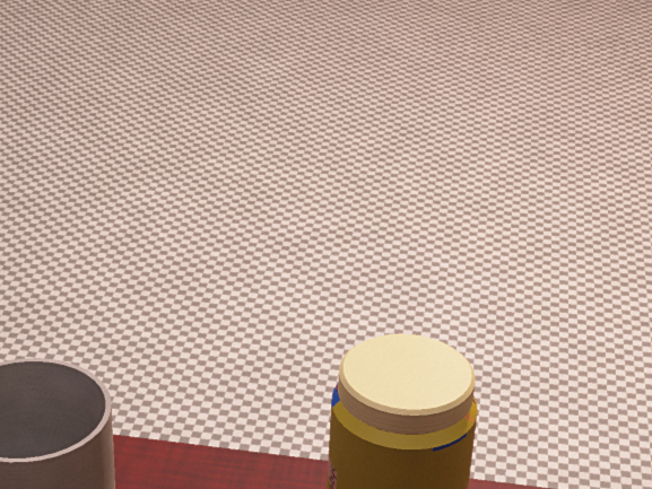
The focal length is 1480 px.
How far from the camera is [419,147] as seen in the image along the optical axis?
2693 millimetres

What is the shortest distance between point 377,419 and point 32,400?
0.790 ft

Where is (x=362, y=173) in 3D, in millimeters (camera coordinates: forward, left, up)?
(2599, -63, 125)

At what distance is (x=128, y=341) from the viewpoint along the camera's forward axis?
6.988ft

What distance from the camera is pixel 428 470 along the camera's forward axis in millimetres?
703

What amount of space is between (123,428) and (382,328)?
1.437ft

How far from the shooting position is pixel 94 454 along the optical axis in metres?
0.776

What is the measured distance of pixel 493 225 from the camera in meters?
2.462

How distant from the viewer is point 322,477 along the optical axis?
0.869 m

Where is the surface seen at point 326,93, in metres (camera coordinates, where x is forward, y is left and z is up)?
(2.874, 0.000, 0.293)

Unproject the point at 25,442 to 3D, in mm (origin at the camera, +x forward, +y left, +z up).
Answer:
(853, 174, -115)

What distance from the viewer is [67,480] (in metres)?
0.767

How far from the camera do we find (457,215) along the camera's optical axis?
8.157ft

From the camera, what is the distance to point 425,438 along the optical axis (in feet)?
2.286
